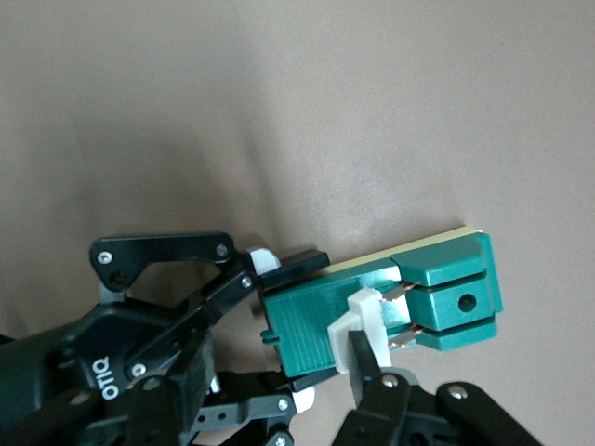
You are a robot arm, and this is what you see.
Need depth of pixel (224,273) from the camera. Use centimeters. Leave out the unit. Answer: 16.8
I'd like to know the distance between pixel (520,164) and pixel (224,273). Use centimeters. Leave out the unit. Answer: 17.4
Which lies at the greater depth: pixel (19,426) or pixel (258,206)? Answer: pixel (258,206)
